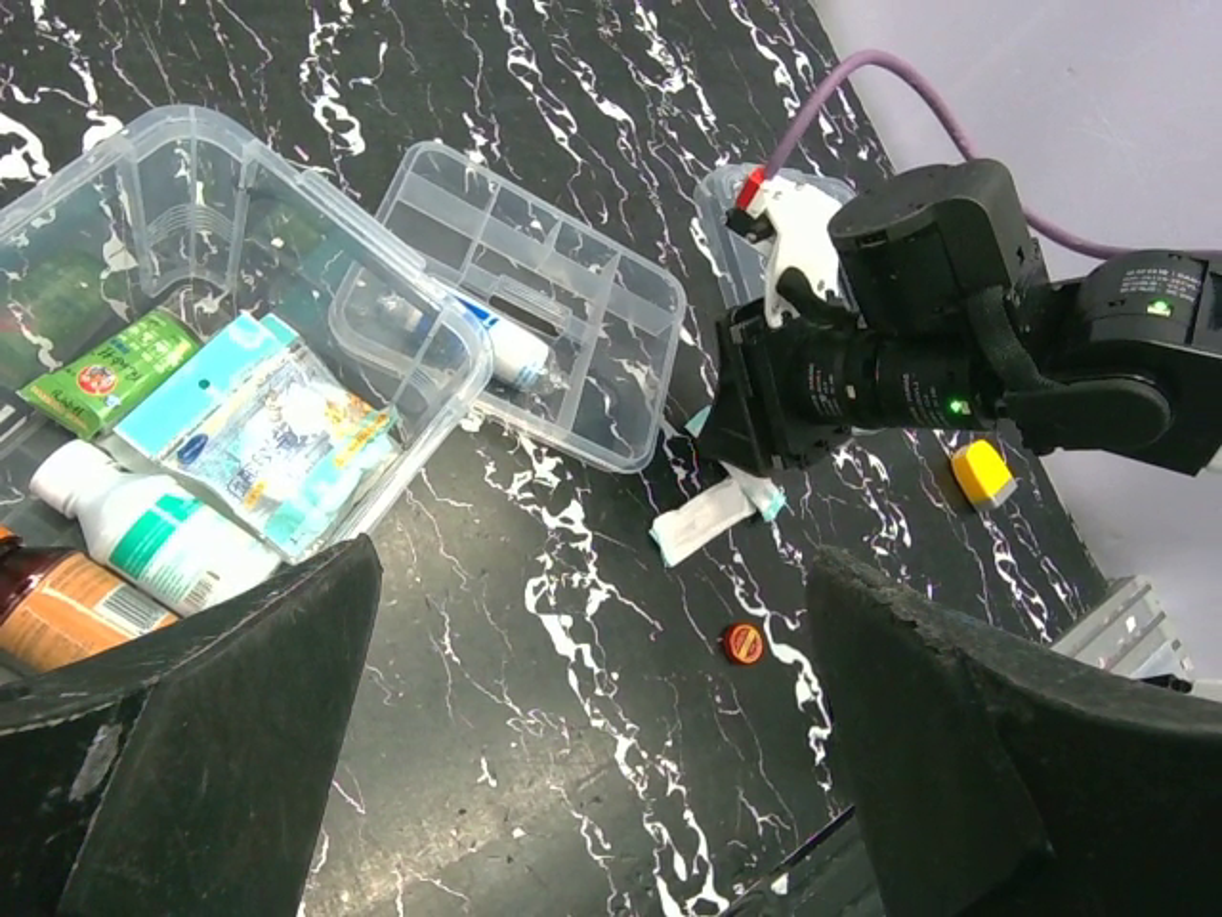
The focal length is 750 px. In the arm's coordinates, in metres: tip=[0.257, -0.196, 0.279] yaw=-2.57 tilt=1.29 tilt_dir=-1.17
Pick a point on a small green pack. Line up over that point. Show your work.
Small green pack: pixel (90, 392)
Where the gripper would land: (337, 673)
Error right in the image ≈ -0.127 m
Error up in the image ≈ 0.113 m
Image right, in the arm's axes = (cos(yaw), sin(yaw)) = (cos(-2.57), sin(-2.57)) = (-0.841, -0.541)
Image up, in the arm's axes = (-sin(yaw), cos(yaw)) = (0.541, -0.841)
Move = error right × image right + error up × image up = -0.127 × (-0.841, -0.541) + 0.113 × (0.541, -0.841) = (0.168, -0.026) m
Target = tip + move = (0.257, -0.196) + (0.168, -0.026) = (0.425, -0.222) m
Length of the move = √(0.168² + (-0.026)²) = 0.170 m
Already lined up (within 0.02 m)? 0.170 ≥ 0.02, so no
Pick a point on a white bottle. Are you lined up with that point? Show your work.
White bottle: pixel (146, 526)
Where the gripper would land: (337, 673)
Error right in the image ≈ -0.092 m
Error up in the image ≈ 0.051 m
Image right, in the arm's axes = (cos(yaw), sin(yaw)) = (cos(-2.57), sin(-2.57)) = (-0.841, -0.541)
Image up, in the arm's axes = (-sin(yaw), cos(yaw)) = (0.541, -0.841)
Move = error right × image right + error up × image up = -0.092 × (-0.841, -0.541) + 0.051 × (0.541, -0.841) = (0.105, 0.007) m
Target = tip + move = (0.257, -0.196) + (0.105, 0.007) = (0.362, -0.189) m
Length of the move = √(0.105² + 0.007²) = 0.105 m
Lined up (within 0.02 m)? 0.105 ≥ 0.02, so no
